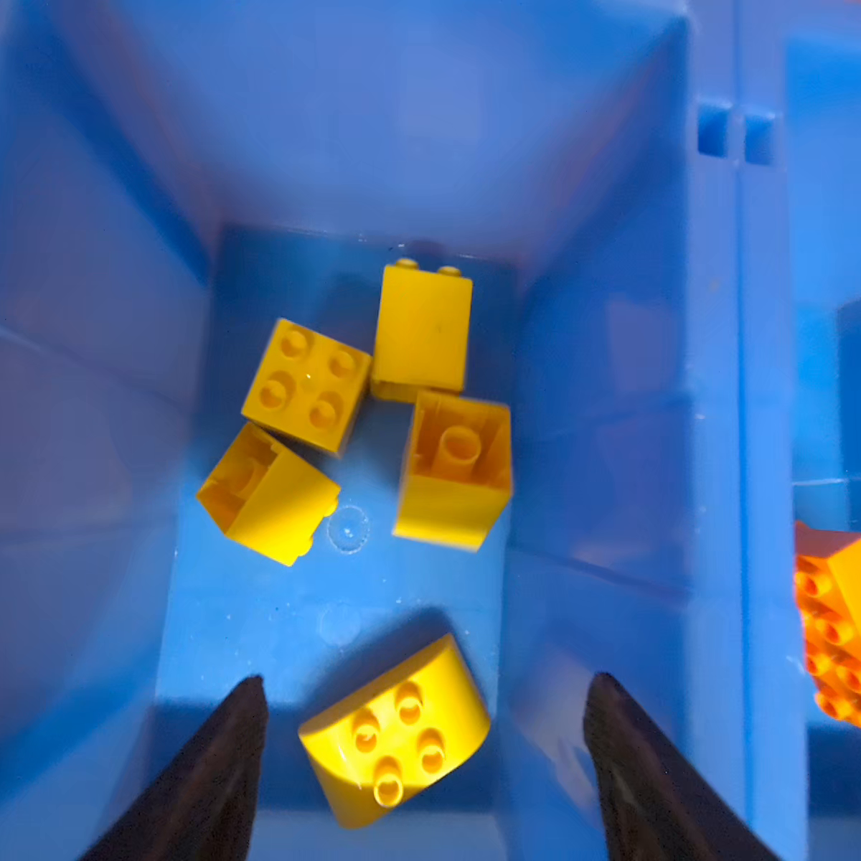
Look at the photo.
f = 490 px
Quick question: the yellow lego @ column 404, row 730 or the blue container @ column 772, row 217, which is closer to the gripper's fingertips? yellow lego
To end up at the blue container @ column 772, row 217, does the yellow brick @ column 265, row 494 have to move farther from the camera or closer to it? closer
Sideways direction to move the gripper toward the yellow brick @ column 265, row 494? left
